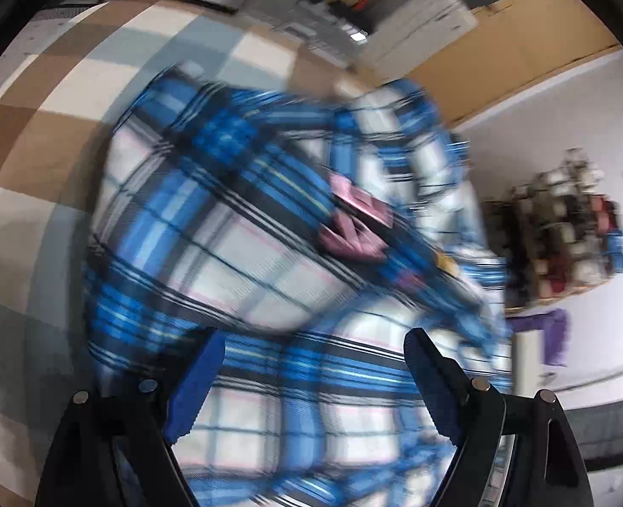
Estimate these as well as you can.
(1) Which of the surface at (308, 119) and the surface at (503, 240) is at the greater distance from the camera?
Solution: The surface at (503, 240)
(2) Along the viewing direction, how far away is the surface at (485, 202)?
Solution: Approximately 1.42 metres
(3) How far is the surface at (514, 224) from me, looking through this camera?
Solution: Approximately 1.22 metres
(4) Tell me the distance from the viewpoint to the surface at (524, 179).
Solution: Approximately 1.34 metres
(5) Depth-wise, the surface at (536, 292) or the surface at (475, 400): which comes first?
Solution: The surface at (475, 400)
